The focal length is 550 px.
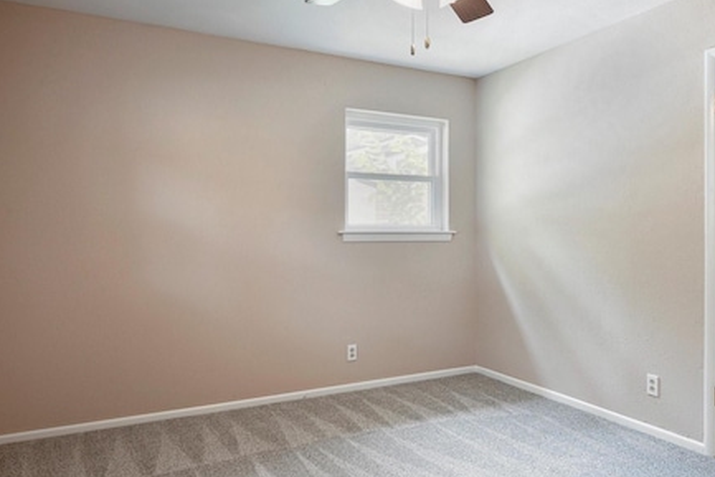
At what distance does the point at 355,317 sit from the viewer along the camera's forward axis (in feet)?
13.8

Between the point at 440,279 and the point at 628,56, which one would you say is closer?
the point at 628,56

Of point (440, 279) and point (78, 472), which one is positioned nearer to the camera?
point (78, 472)

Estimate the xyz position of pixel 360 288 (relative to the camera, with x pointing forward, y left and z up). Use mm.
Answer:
(4232, -36, -383)

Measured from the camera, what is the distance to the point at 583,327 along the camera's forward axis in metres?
3.54

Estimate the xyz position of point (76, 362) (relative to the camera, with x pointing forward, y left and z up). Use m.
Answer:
(3.47, 1.67, -0.75)

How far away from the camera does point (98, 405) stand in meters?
3.50

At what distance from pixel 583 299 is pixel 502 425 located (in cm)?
100

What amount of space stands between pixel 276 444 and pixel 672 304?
94.2 inches

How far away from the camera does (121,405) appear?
11.7 ft

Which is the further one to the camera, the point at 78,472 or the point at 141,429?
the point at 141,429

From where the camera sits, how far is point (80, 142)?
137 inches

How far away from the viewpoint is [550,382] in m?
3.82

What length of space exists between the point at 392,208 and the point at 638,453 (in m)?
2.47

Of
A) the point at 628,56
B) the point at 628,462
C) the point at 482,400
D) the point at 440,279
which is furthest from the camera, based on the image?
the point at 440,279

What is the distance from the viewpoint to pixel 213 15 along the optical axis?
11.3 feet

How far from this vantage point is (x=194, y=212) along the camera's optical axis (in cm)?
373

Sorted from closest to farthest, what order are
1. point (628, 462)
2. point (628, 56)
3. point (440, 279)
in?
point (628, 462) → point (628, 56) → point (440, 279)

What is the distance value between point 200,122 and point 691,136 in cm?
299

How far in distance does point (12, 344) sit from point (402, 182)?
9.18ft

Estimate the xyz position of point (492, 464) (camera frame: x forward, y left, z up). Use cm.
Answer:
(277, -71, -118)

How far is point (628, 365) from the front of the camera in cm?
321

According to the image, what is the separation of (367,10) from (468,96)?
1659mm
